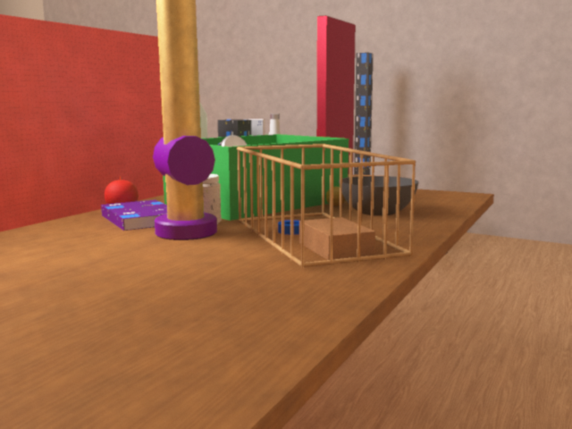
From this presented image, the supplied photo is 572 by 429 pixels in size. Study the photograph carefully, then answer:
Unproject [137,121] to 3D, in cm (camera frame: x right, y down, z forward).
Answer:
(-49.6, -30.8, 194.0)

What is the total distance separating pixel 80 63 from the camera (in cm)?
170.7

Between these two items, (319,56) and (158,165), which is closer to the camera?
(158,165)

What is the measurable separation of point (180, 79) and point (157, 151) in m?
0.159

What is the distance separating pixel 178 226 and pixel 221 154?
0.257m

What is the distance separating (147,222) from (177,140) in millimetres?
240

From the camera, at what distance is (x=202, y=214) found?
3.951 feet

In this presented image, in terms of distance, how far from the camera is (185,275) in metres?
0.929

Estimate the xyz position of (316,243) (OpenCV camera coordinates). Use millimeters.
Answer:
(56, 52, 1052)

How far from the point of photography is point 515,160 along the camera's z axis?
3.778 metres

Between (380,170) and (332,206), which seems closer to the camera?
(332,206)

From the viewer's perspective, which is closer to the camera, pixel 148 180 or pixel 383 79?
pixel 148 180

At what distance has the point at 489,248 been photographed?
360.6cm

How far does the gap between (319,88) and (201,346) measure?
222.5 centimetres

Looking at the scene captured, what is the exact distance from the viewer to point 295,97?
4.572 m

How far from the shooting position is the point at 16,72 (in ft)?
4.986

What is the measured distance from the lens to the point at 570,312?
2.517 metres
